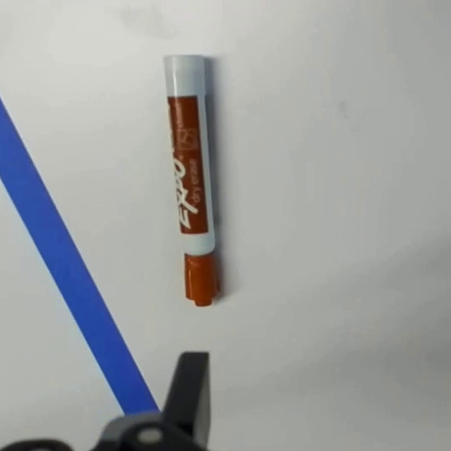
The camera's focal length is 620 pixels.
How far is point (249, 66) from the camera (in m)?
0.282
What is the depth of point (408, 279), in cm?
30.1
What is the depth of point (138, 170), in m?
0.313
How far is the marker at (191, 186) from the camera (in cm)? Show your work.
Real size ≈ 12.0 cm
Edges: (184, 55), (198, 306)
Size in pixels = sqrt((198 - 184)^2 + (306 - 55)^2) = 251 px
Distance = focal length * real size / size in pixels = 620 * 12.0 / 251 = 29.6 cm
